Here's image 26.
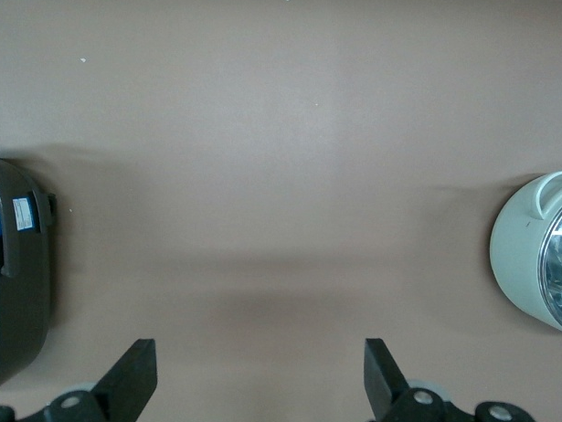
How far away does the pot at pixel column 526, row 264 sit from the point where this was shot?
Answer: Estimated at 19.2 inches.
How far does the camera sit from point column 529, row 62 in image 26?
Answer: Depth: 22.0 inches.
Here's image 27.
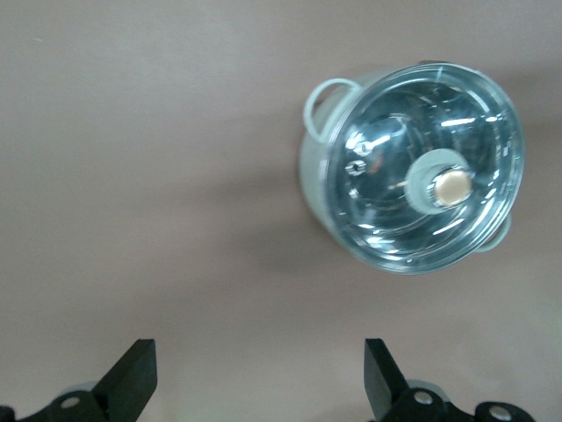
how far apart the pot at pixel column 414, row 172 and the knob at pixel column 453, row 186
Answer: Around 1.5 inches.
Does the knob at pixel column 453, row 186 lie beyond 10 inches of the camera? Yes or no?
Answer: Yes
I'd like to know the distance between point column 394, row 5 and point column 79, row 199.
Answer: Looks like 19.6 inches.
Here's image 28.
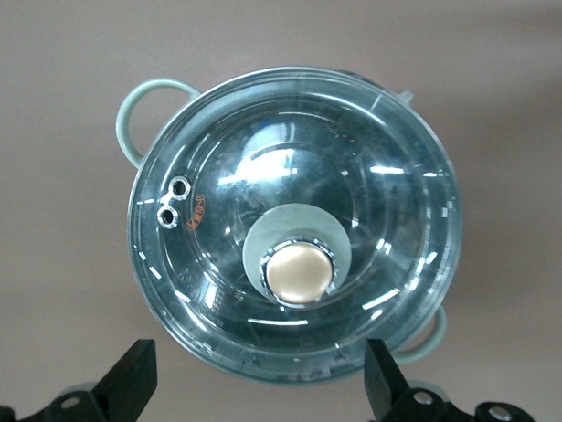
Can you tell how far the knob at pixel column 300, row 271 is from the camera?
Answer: It's 7.8 inches away.
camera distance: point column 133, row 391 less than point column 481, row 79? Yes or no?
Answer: Yes
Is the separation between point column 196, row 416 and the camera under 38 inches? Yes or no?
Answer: Yes
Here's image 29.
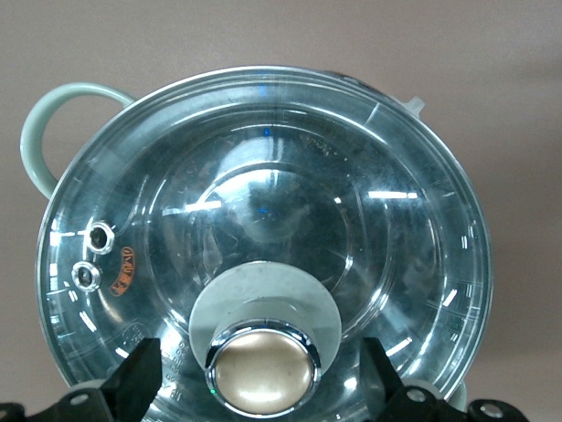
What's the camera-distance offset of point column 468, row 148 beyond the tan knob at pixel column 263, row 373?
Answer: 7.0 inches.
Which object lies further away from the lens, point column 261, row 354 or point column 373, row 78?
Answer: It would be point column 373, row 78.
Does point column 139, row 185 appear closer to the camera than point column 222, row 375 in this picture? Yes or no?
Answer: No
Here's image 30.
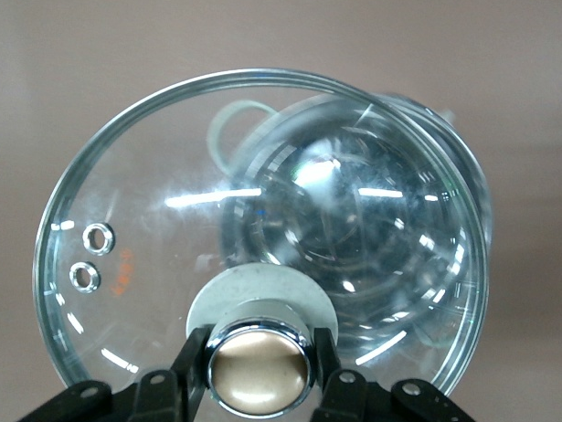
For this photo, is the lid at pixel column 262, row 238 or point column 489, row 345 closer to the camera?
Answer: The lid at pixel column 262, row 238 sits closer.
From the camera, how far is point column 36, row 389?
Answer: It's about 20.5 inches away.
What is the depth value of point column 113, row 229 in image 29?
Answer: 7.4 inches or so.
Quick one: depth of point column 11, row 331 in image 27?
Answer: Looks like 20.5 inches.
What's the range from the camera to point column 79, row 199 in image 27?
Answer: That's 18.9 inches.
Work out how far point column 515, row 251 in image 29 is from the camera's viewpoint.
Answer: 13.1 inches, roughly.
